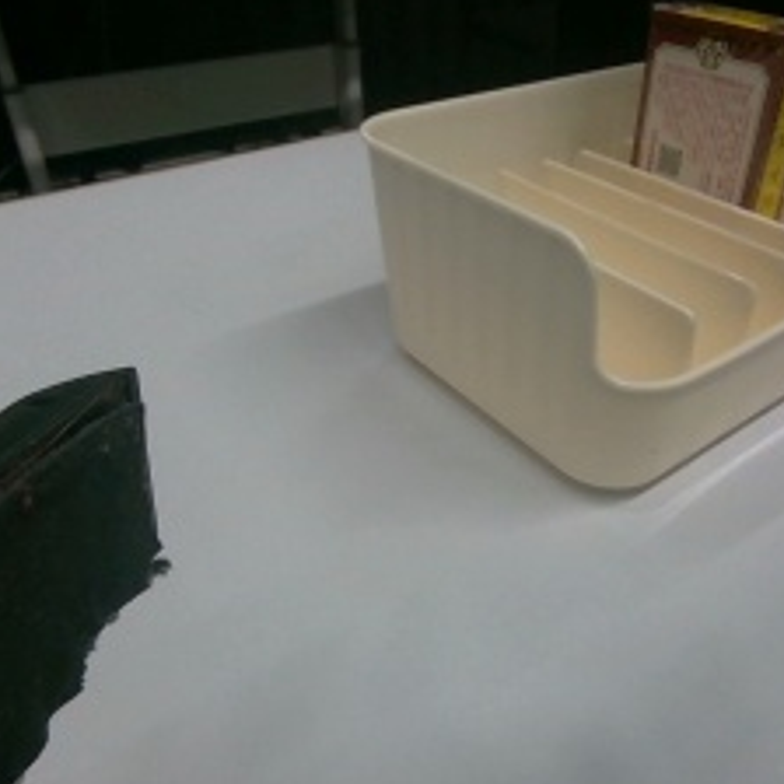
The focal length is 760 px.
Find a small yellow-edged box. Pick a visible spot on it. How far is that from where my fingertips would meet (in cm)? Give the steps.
Where the fingertips would meet: at (516, 425), depth: about 11.4 cm
Small yellow-edged box: at (726, 82), depth: about 28.7 cm
Ahead = object depth - fingertip depth = 28.7 - 11.4 = 17.3 cm
Right of the fingertips: about 9.4 cm
Down from the fingertips: about -11.9 cm
Total distance = sqrt(ahead^2 + right^2 + down^2) = sqrt(17.3^2 + 9.4^2 + (-11.9)^2) = 23.0 cm
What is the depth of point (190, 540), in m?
0.236
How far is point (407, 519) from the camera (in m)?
0.244
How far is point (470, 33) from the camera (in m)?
2.023
